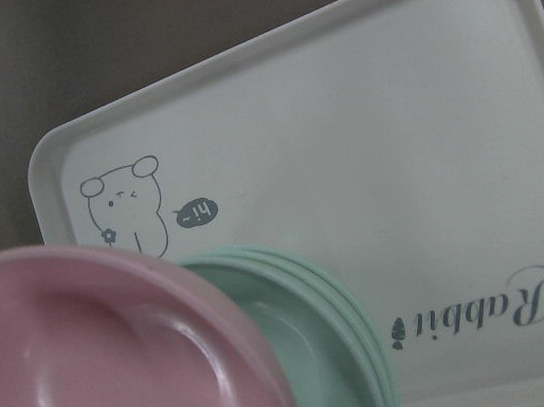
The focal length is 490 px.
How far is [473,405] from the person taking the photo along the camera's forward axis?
0.253m

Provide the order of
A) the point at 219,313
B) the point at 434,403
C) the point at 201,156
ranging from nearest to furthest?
1. the point at 219,313
2. the point at 434,403
3. the point at 201,156

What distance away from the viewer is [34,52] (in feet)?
1.046

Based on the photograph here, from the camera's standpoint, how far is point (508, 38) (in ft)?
0.782

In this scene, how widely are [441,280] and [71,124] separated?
238 millimetres

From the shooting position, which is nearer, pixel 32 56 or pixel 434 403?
pixel 434 403

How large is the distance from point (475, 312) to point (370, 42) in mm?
148

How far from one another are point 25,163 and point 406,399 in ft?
0.914

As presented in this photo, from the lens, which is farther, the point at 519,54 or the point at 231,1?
the point at 231,1

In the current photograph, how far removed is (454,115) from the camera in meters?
0.247

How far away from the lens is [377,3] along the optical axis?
0.252 m

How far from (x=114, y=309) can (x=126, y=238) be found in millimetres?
121

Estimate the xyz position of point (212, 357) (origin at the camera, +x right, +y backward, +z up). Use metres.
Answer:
(-0.023, -0.189, -0.059)

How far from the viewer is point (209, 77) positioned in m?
0.282

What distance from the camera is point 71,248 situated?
176 millimetres

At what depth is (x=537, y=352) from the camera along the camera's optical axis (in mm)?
244

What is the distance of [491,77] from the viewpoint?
242mm

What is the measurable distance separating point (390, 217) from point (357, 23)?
0.104 m

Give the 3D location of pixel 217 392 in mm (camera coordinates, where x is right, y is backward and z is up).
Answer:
(-21, -189, -73)

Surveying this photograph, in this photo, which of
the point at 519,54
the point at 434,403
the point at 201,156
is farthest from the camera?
the point at 201,156

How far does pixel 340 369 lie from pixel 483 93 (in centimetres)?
15.7

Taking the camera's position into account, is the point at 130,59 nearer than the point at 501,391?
No

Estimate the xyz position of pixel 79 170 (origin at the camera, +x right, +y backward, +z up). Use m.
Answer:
(-0.124, -0.313, 0.021)
